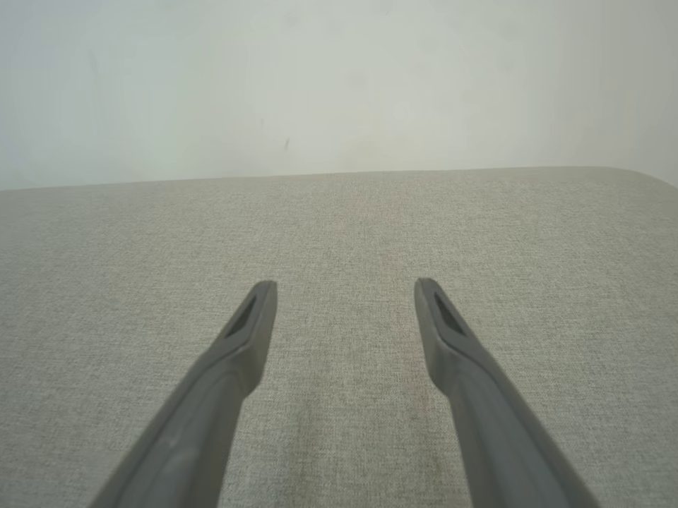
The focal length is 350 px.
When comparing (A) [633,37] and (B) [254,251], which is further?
(A) [633,37]

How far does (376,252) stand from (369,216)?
61mm

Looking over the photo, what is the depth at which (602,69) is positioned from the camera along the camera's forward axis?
48.9 cm

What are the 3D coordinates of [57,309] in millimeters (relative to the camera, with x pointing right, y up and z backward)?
(-192, -38, -240)

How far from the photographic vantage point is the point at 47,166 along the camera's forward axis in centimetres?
63.5

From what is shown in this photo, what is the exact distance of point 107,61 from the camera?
1.798ft

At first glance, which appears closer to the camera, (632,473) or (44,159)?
(632,473)

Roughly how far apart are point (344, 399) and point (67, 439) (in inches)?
5.47

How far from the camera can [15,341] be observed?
220 mm

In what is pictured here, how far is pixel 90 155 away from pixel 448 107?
0.60 meters

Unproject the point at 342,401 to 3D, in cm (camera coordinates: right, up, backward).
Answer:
(0.2, -7.4, -17.0)

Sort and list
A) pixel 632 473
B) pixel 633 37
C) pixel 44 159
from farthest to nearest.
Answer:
1. pixel 44 159
2. pixel 633 37
3. pixel 632 473

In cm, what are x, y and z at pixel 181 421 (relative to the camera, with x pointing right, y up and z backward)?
(-3.0, -3.2, -6.6)

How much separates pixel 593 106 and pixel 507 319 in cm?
50.1

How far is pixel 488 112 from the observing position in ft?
1.76

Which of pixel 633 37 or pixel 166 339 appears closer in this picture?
pixel 166 339

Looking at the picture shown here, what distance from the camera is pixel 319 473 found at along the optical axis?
14.5cm

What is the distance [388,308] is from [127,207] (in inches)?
12.12

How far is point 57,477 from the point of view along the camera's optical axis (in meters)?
0.15

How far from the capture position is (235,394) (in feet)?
0.26

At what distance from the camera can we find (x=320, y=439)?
15.6 cm

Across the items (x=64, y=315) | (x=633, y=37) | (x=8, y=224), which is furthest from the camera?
(x=633, y=37)

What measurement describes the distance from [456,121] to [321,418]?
515 mm
